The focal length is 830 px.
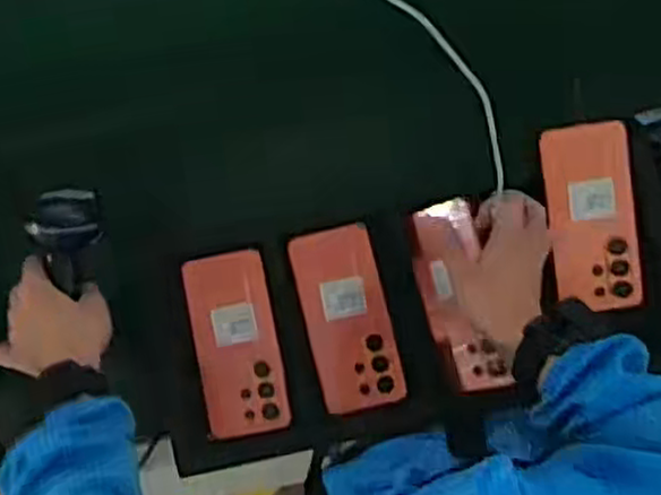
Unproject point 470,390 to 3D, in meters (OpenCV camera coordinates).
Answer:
(0.123, 0.126, 0.731)

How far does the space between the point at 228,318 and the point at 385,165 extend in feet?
0.657

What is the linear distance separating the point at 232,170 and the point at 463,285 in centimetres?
23.7

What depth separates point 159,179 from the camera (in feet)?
2.505

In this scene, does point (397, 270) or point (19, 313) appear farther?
point (397, 270)

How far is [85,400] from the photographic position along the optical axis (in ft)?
2.026

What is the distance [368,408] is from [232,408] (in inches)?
4.85

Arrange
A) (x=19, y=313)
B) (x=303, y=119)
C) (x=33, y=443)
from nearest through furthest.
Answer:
(x=33, y=443) → (x=19, y=313) → (x=303, y=119)

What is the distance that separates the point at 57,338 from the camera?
0.665 meters

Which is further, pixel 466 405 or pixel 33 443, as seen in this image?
pixel 466 405

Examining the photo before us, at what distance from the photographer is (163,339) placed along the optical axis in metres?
0.762

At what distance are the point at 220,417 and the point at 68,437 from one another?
21.5cm

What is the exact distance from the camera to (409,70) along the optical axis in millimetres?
741

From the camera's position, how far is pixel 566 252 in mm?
744

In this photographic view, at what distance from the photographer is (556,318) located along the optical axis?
0.648 m

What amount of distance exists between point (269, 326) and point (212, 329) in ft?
0.175

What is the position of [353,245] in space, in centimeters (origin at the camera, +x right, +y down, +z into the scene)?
(2.1, -0.2, 75.6)

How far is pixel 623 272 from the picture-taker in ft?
2.421

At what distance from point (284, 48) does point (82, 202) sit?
0.741 feet

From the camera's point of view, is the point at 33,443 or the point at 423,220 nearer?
the point at 33,443

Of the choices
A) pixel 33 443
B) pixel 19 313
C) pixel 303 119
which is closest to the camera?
pixel 33 443

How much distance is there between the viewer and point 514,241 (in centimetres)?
67.1

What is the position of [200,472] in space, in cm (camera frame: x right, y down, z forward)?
(-11.7, 20.4, 74.5)
